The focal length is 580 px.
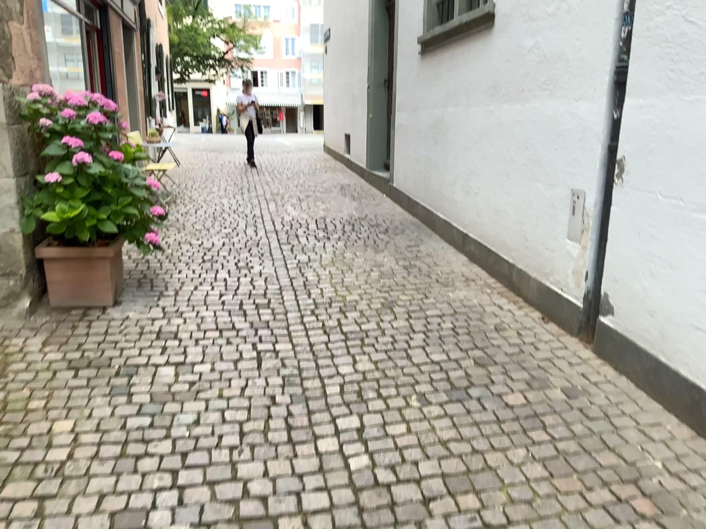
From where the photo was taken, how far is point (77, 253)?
3611 mm

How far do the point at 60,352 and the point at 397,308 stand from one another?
6.48ft

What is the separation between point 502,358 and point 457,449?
87 cm

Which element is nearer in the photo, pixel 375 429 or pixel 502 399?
pixel 375 429

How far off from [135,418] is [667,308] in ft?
7.72

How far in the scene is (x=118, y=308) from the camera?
370 centimetres

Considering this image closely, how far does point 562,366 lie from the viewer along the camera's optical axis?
296 centimetres

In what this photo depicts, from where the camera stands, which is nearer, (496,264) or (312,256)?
(496,264)

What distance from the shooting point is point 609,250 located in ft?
9.79

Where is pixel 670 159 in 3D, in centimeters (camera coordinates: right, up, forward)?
(138, 45, 250)

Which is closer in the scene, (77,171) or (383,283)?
(77,171)

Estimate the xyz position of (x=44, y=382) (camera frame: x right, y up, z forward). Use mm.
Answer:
(-1433, -559, 2766)

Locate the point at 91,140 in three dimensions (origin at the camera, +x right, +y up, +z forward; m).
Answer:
(-1.63, 0.79, 3.71)

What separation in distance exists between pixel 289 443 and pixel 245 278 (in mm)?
2167

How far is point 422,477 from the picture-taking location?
7.14ft

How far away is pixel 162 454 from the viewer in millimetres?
2277

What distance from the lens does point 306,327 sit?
353cm

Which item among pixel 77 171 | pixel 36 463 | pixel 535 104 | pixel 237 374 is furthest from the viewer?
pixel 535 104

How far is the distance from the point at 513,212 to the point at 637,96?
1402 mm

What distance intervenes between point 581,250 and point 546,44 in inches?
50.9

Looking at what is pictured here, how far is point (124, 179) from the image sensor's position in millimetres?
3592

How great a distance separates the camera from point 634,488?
6.83 ft

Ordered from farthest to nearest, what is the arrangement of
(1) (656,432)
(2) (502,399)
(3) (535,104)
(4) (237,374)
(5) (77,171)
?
(3) (535,104)
(5) (77,171)
(4) (237,374)
(2) (502,399)
(1) (656,432)
